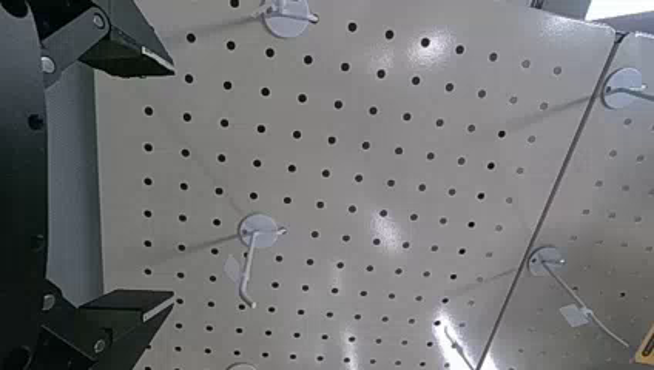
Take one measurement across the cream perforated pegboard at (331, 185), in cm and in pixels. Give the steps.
Real size ~ 39.5 cm
Opposite edges: (101, 185), (551, 185)
Size in the image = 551 - 101 = 450 px
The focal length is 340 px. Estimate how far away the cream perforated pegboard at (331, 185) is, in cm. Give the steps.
Depth = focal length * real size / size in the image = 340 * 39.5 / 450 = 29.8 cm
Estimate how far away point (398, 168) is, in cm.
29.0
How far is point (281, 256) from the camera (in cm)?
31.0
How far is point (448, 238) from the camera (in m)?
0.317
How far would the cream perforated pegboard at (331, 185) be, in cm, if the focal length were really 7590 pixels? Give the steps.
Depth = focal length * real size / size in the image = 7590 * 39.5 / 450 = 666.2 cm
